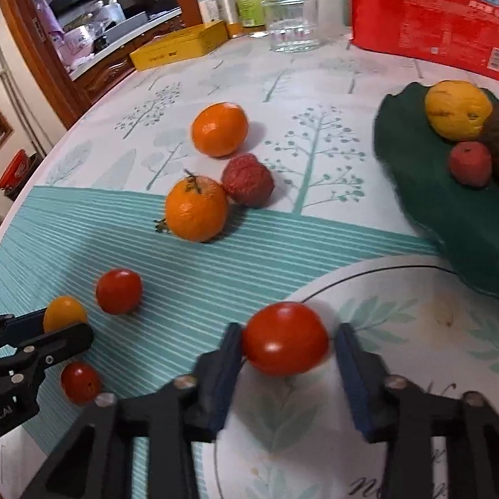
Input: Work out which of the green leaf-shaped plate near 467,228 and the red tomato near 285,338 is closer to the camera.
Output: Should be the red tomato.
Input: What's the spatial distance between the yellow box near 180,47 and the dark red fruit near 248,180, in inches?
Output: 16.7 inches
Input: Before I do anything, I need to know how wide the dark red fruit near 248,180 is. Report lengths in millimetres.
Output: Close to 34 millimetres.
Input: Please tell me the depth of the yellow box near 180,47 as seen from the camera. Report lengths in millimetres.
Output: It's about 351 millimetres away.
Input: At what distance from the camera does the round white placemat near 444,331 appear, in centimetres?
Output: 12.1 centimetres.
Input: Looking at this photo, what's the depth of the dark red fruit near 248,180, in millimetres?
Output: Roughly 150 millimetres.
